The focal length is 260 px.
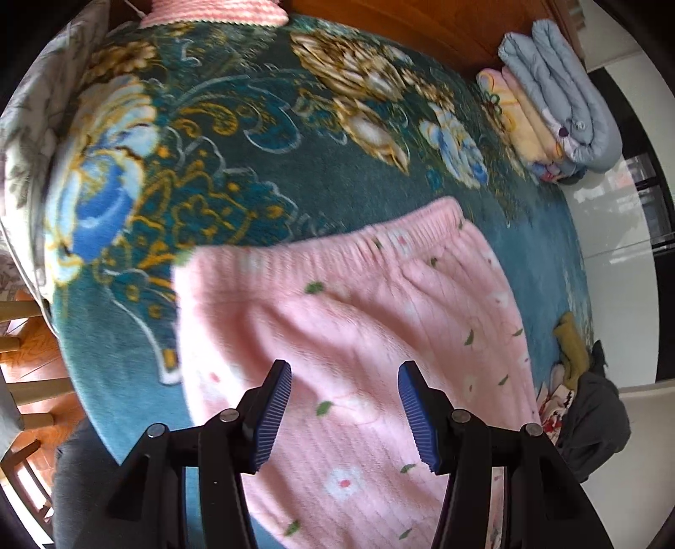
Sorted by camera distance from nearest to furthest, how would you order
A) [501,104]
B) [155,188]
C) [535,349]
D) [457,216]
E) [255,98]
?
[155,188], [255,98], [457,216], [535,349], [501,104]

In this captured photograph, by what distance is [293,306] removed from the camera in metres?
0.16

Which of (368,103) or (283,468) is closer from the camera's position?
(283,468)

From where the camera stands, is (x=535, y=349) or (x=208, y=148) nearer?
(x=208, y=148)

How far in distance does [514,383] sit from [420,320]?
0.24 metres

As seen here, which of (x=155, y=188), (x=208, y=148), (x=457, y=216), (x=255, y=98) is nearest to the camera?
(x=155, y=188)

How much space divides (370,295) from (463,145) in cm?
42.1

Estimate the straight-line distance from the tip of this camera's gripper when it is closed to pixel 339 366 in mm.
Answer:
33

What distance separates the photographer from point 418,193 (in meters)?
0.30

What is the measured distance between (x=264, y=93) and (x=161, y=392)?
29.4cm

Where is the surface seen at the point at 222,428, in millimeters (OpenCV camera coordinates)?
(-36, 39, 65)

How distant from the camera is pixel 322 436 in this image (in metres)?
0.17

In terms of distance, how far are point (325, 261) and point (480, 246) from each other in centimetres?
21.0

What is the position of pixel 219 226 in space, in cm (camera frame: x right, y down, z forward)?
(-8.9, -5.2, 17.0)

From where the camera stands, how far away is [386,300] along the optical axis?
20.2cm

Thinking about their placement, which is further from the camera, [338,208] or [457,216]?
[457,216]

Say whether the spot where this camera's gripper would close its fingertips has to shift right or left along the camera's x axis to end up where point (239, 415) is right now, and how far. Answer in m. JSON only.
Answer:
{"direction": "left", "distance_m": 0.032}

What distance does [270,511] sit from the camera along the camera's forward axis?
13.4 centimetres

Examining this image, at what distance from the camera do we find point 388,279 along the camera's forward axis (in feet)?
0.68

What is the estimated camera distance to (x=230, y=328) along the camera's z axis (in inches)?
5.18

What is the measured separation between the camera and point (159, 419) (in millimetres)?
128

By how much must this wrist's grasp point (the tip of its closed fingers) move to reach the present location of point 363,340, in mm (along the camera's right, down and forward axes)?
(15, -7, 36)

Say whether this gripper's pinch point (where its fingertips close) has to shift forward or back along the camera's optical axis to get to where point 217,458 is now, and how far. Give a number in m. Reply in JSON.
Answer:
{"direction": "back", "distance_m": 0.077}

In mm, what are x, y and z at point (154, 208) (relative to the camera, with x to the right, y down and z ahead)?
(-136, -65, 145)

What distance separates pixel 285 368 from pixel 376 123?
0.33 metres

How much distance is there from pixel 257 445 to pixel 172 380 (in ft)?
0.37

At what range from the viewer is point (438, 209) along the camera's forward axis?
10.14 inches
